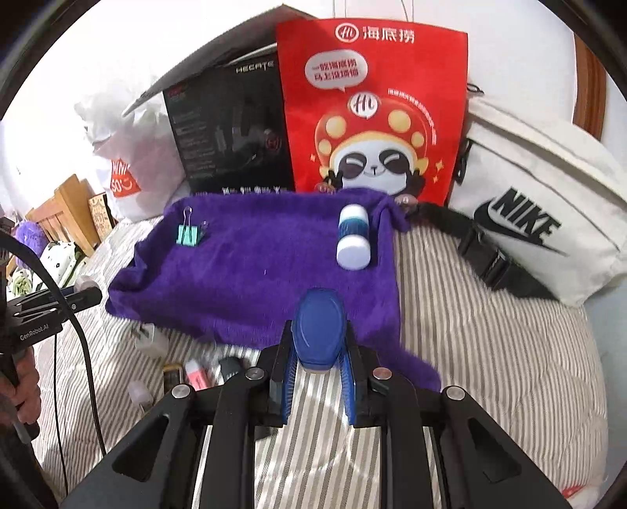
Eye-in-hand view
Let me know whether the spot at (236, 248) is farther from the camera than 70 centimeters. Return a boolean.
False
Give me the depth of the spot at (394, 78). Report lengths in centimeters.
It's 20.9 centimeters away.
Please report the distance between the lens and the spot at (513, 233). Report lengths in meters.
Estimated at 0.226 meters.
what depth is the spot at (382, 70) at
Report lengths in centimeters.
Maybe 20.4 centimeters.
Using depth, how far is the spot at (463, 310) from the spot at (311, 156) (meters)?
Just about 0.267 meters.
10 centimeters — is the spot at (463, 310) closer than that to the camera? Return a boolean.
False
